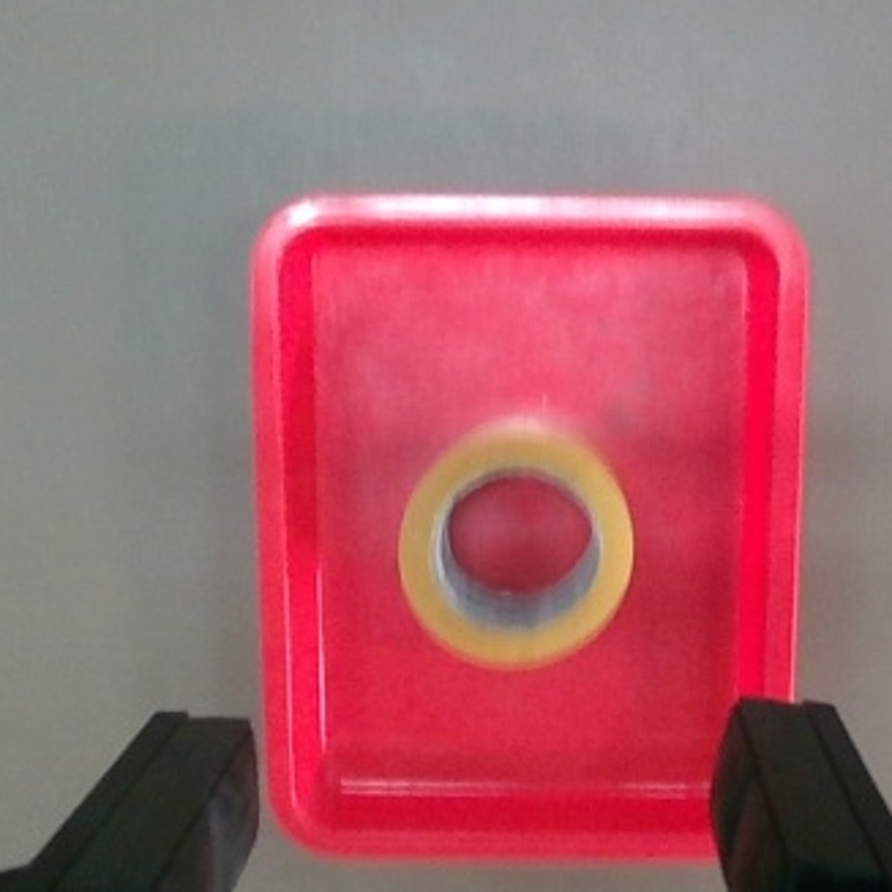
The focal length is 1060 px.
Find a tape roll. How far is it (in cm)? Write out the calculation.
Location: (503, 628)
Endpoints: (515, 421), (515, 666)
Apparent size = 666 - 421 = 245 px
Real size ≈ 11.7 cm
Distance = focal length * real size / apparent size = 1060 * 11.7 / 245 = 50.6 cm
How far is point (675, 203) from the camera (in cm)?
50.3
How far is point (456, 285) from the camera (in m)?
0.529
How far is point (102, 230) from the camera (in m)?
0.529
